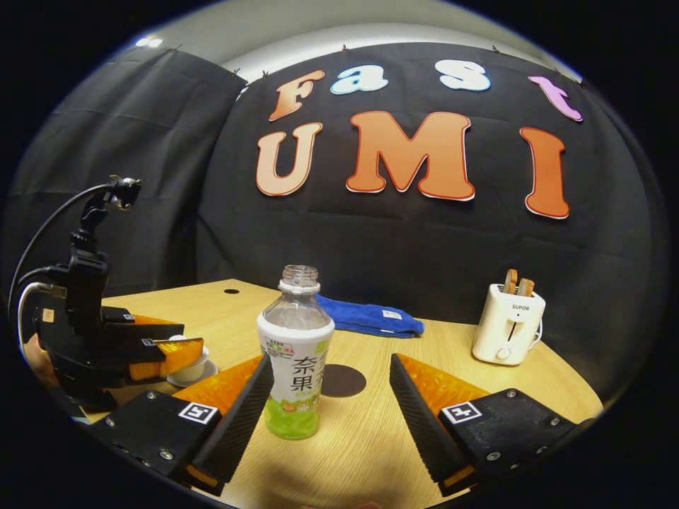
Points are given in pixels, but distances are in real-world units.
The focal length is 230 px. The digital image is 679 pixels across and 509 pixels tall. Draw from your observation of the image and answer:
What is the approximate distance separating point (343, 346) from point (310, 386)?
27.8cm

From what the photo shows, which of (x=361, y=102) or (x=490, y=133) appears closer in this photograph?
(x=490, y=133)

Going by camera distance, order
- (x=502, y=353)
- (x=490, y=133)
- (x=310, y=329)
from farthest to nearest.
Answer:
(x=490, y=133) → (x=502, y=353) → (x=310, y=329)

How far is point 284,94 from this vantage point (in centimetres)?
72.3

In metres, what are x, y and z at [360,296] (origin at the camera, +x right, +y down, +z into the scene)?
(0.056, 0.125, 0.586)

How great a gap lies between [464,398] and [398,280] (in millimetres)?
479

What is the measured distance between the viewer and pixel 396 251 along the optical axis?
0.538 metres

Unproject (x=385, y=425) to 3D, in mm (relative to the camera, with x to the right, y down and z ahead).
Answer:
(57, 224, 187)

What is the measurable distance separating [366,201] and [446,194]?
0.660ft

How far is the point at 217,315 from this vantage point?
1.514 feet

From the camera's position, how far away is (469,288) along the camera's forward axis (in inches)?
18.58

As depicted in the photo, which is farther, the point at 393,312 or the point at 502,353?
the point at 393,312

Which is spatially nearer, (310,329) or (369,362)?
(310,329)

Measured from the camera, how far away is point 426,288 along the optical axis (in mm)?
518

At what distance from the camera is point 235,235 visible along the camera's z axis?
77.2cm

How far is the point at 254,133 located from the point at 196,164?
0.329 metres

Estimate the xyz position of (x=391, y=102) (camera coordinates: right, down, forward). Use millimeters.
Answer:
(161, -515, 521)

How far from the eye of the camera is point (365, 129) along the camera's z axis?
0.550m

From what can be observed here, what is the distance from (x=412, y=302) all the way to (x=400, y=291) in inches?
1.79

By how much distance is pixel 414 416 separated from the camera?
76 millimetres

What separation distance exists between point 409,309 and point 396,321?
0.080m

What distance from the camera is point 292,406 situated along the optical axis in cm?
14.4

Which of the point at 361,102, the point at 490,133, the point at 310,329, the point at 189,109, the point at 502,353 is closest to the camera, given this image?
the point at 310,329
